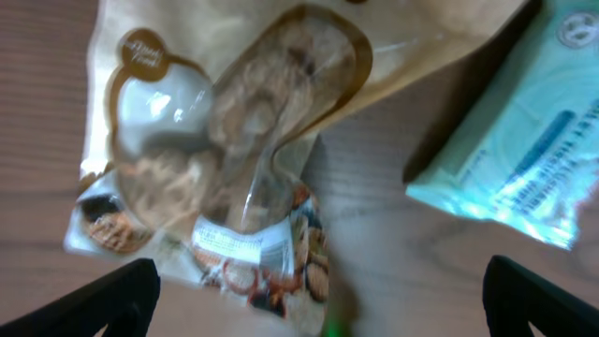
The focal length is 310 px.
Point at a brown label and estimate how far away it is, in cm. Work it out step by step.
Position in the image: (142, 46)
Endpoints: (144, 29), (144, 80)
Span in pixels = 80 - 29 = 51 px
Actual span: about 2.2 cm
Distance from the camera = focal length * actual span / span in pixels = 310 * 2.2 / 51 = 13.4 cm
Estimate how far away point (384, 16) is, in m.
0.109
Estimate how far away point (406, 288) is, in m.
0.234
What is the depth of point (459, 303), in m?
0.246
